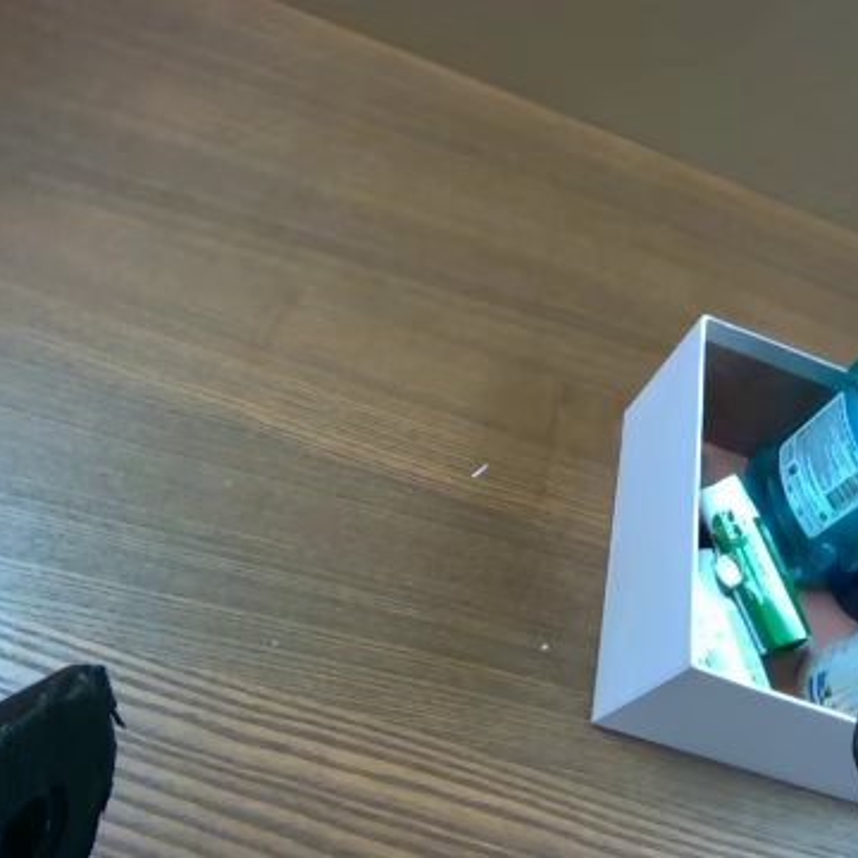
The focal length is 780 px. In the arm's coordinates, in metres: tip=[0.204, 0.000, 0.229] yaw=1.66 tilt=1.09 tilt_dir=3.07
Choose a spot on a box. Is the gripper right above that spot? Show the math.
Box: at (735, 392)
Spot straight below the gripper: below the image
Gap right in the image ≈ 0.204 m
Gap up in the image ≈ 0.241 m
Image right, in the arm's axes = (cos(yaw), sin(yaw)) = (cos(1.66), sin(1.66)) = (-0.089, 0.996)
Image up, in the arm's axes = (-sin(yaw), cos(yaw)) = (-0.996, -0.089)
Move = gap right × image right + gap up × image up = 0.204 × (-0.089, 0.996) + 0.241 × (-0.996, -0.089) = (-0.258, 0.182) m
Target = tip + move = (0.204, 0.000) + (-0.258, 0.182) = (-0.054, 0.182) m
Length of the move = √((-0.258)² + 0.182²) = 0.316 m
Lined up (within 0.02 m)? 0.316 ≥ 0.02, so no
